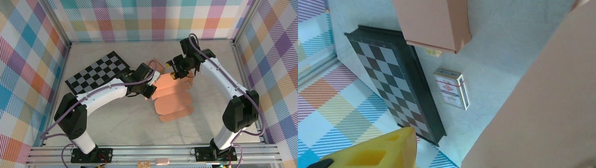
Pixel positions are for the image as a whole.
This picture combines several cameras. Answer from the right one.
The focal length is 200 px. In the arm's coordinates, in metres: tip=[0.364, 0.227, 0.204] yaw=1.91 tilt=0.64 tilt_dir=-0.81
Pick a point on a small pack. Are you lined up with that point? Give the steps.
Small pack: pixel (452, 89)
Going straight down, the gripper lands at: (552, 0)
Offset right in the image ≈ -0.127 m
Offset up in the image ≈ -0.203 m
Image right, in the arm's axes = (cos(yaw), sin(yaw)) = (cos(1.91), sin(1.91)) = (-0.333, 0.943)
Image up, in the arm's axes = (-sin(yaw), cos(yaw)) = (-0.943, -0.333)
Move = offset right × image right + offset up × image up = -0.127 × (-0.333, 0.943) + (-0.203) × (-0.943, -0.333) = (0.234, -0.052) m
Target = tip + move = (0.364, 0.227) + (0.234, -0.052) = (0.598, 0.175) m
Distance to move = √(0.234² + (-0.052)²) = 0.240 m
Lined up (within 0.02 m)? 0.240 ≥ 0.02, so no
